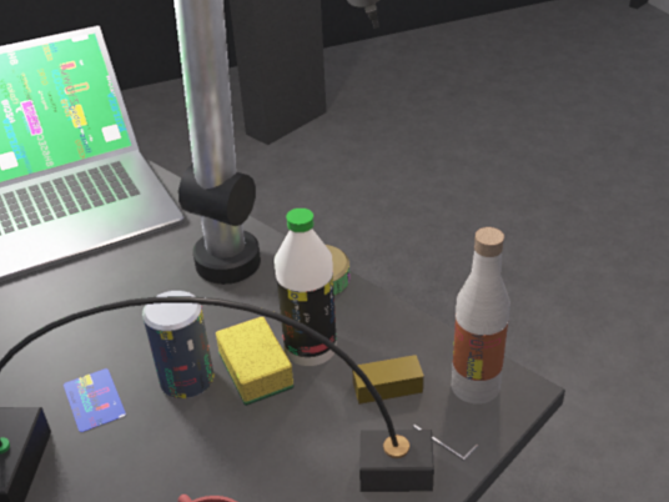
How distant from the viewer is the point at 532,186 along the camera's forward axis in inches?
110.50

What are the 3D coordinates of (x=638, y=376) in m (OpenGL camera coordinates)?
(0.778, -0.322, -2.126)

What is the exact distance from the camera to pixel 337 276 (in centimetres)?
115.0

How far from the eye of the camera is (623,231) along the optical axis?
259.6 centimetres

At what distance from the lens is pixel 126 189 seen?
137.1cm

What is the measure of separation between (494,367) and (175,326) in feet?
1.204

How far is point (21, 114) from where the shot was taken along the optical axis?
1389mm

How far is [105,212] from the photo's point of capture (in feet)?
4.343

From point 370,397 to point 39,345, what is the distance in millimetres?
439

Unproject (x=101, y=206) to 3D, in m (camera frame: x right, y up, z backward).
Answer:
(-0.359, 0.068, -1.337)

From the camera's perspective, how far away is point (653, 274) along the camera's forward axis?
243.3cm

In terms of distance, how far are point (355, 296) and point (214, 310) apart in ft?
0.629

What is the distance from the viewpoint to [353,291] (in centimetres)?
117.5

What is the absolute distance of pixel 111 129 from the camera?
56.86 inches

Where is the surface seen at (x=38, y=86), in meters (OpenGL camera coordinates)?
(-0.474, 0.263, -1.394)

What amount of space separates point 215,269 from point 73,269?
21.9 cm
